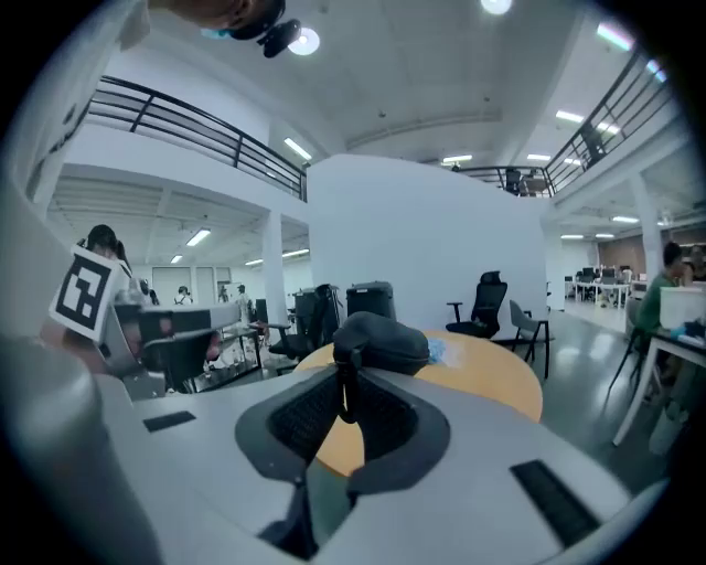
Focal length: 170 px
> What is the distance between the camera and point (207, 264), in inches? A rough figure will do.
about 199 in
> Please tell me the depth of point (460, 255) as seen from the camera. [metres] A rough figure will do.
about 2.07 m
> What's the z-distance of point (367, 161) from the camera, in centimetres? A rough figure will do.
about 250 cm
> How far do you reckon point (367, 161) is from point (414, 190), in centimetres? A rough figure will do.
about 99 cm
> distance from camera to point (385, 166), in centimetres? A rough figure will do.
about 240 cm
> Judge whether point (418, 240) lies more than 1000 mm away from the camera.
yes
